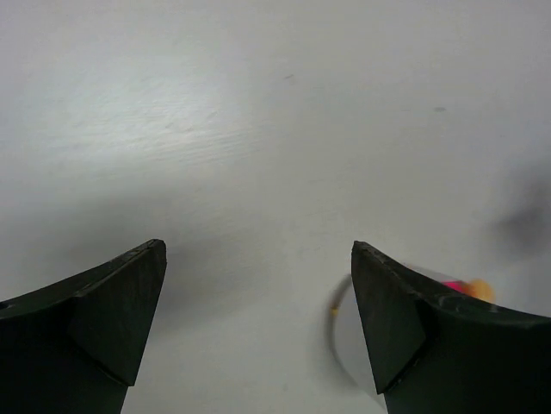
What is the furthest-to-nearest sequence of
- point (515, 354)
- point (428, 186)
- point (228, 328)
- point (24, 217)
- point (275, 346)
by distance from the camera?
point (428, 186), point (275, 346), point (228, 328), point (24, 217), point (515, 354)

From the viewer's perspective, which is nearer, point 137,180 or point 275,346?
point 137,180

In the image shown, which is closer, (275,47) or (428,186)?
(275,47)

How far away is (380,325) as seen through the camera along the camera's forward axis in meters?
0.11

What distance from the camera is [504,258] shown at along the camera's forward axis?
19.71 inches

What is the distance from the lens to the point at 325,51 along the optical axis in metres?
0.34

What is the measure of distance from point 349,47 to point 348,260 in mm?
233

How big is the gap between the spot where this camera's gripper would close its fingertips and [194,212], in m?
0.18

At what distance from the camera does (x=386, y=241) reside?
407mm

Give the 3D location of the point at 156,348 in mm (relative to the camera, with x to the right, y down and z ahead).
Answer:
(-106, 129, 315)

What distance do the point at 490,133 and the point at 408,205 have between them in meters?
0.17

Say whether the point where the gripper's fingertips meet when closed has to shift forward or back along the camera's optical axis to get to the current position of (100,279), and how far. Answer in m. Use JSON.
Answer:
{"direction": "back", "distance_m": 0.052}

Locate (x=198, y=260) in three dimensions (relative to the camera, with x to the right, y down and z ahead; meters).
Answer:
(-0.067, 0.047, 0.320)

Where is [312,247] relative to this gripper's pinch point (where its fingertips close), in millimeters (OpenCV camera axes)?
(52, 23, 218)

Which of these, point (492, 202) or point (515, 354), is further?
point (492, 202)

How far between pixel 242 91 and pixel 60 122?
0.15m

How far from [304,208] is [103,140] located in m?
0.20

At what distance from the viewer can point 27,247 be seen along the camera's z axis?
10.43 inches

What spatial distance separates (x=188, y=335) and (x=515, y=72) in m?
0.54

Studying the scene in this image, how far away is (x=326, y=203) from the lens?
0.37 m

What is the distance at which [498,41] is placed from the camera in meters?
0.44

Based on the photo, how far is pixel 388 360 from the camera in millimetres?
102

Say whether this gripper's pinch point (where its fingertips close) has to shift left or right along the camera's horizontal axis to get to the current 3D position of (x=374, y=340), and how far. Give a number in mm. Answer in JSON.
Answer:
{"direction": "right", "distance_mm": 42}

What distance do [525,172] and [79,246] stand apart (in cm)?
58.7

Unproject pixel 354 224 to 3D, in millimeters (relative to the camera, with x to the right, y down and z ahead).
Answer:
(97, 16, 385)

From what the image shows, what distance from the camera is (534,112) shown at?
486 mm

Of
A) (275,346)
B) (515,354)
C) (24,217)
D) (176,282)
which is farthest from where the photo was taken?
(275,346)
